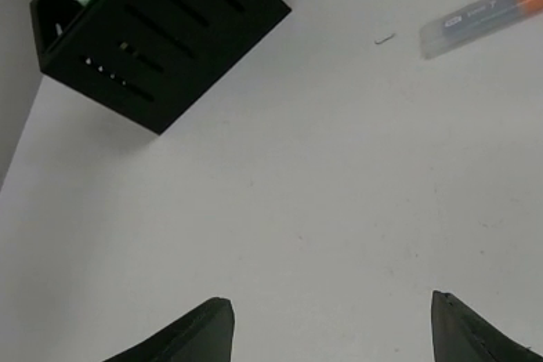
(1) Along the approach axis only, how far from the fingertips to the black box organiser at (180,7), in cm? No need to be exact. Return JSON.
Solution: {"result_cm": 37}
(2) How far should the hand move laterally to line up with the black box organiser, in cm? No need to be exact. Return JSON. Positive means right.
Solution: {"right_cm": -14}
